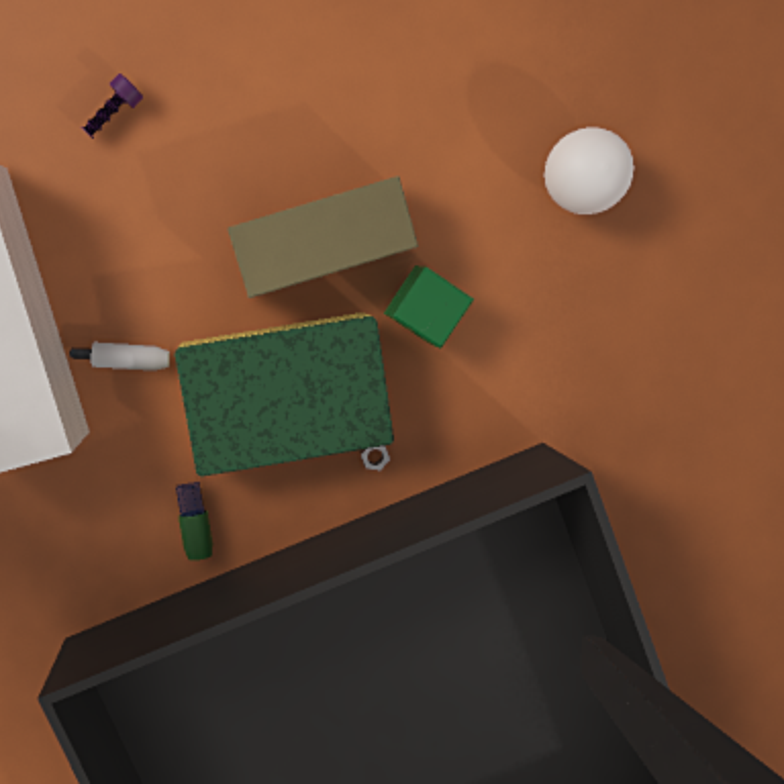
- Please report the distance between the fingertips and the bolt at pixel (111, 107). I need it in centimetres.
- I estimate 33.0 cm.
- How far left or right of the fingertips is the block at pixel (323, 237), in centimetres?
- 2.4 cm to the right.
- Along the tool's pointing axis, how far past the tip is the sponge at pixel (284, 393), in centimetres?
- 27.5 cm or so.
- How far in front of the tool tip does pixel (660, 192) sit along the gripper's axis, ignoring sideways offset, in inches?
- 12.3 in in the pointing direction.
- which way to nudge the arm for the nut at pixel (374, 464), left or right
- My answer: right.
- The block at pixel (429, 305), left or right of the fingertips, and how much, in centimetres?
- Around 7.5 cm to the right.
